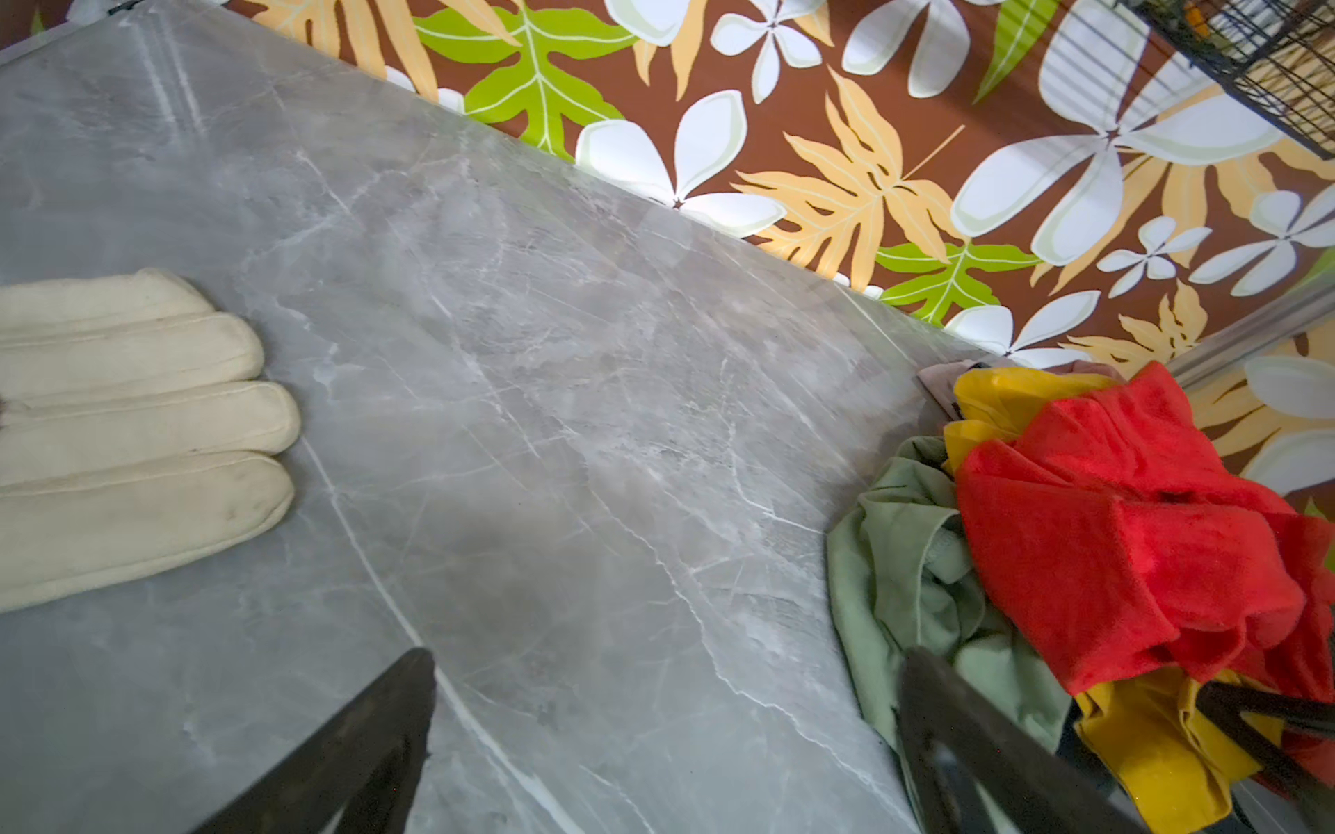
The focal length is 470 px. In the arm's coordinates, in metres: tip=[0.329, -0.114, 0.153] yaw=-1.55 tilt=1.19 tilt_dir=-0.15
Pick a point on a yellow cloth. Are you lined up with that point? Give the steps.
Yellow cloth: at (1156, 751)
Where the gripper would land, going straight down: (524, 756)
Error right in the image ≈ 0.322 m
Error up in the image ≈ 0.004 m
Image right, in the arm's axes = (cos(yaw), sin(yaw)) = (cos(-1.55), sin(-1.55)) = (0.021, -1.000)
Image up, in the arm's axes = (-sin(yaw), cos(yaw)) = (1.000, 0.021)
Move = error right × image right + error up × image up = 0.322 × (0.021, -1.000) + 0.004 × (1.000, 0.021) = (0.011, -0.322) m
Goal = tip + move = (0.329, -0.114) + (0.011, -0.322) = (0.340, -0.436) m
Length of the move = √(0.011² + (-0.322)²) = 0.322 m
Lined up (within 0.02 m)? 0.322 ≥ 0.02, so no
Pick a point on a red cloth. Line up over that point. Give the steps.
Red cloth: at (1127, 563)
Where the gripper would land, going straight down: (524, 756)
Error right in the image ≈ 0.239 m
Error up in the image ≈ 0.064 m
Image right, in the arm's axes = (cos(yaw), sin(yaw)) = (cos(-1.55), sin(-1.55)) = (0.021, -1.000)
Image up, in the arm's axes = (-sin(yaw), cos(yaw)) = (1.000, 0.021)
Move = error right × image right + error up × image up = 0.239 × (0.021, -1.000) + 0.064 × (1.000, 0.021) = (0.069, -0.238) m
Goal = tip + move = (0.329, -0.114) + (0.069, -0.238) = (0.398, -0.352) m
Length of the move = √(0.069² + (-0.238)²) = 0.248 m
Lined up before moving (within 0.02 m)? 0.248 ≥ 0.02, so no
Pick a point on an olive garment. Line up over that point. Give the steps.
Olive garment: at (902, 563)
Where the gripper would land, going straight down: (524, 756)
Error right in the image ≈ 0.193 m
Error up in the image ≈ 0.088 m
Image right, in the arm's axes = (cos(yaw), sin(yaw)) = (cos(-1.55), sin(-1.55)) = (0.021, -1.000)
Image up, in the arm's axes = (-sin(yaw), cos(yaw)) = (1.000, 0.021)
Move = error right × image right + error up × image up = 0.193 × (0.021, -1.000) + 0.088 × (1.000, 0.021) = (0.092, -0.191) m
Goal = tip + move = (0.329, -0.114) + (0.092, -0.191) = (0.421, -0.305) m
Length of the move = √(0.092² + (-0.191)²) = 0.212 m
Lined up before moving (within 0.02 m)? 0.212 ≥ 0.02, so no
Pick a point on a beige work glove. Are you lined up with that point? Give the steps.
Beige work glove: at (138, 433)
Where the gripper would land, going straight down: (524, 756)
Error right in the image ≈ -0.177 m
Error up in the image ≈ 0.096 m
Image right, in the arm's axes = (cos(yaw), sin(yaw)) = (cos(-1.55), sin(-1.55)) = (0.021, -1.000)
Image up, in the arm's axes = (-sin(yaw), cos(yaw)) = (1.000, 0.021)
Move = error right × image right + error up × image up = -0.177 × (0.021, -1.000) + 0.096 × (1.000, 0.021) = (0.092, 0.179) m
Goal = tip + move = (0.329, -0.114) + (0.092, 0.179) = (0.421, 0.065) m
Length of the move = √(0.092² + 0.179²) = 0.201 m
Lined up (within 0.02 m)? 0.201 ≥ 0.02, so no
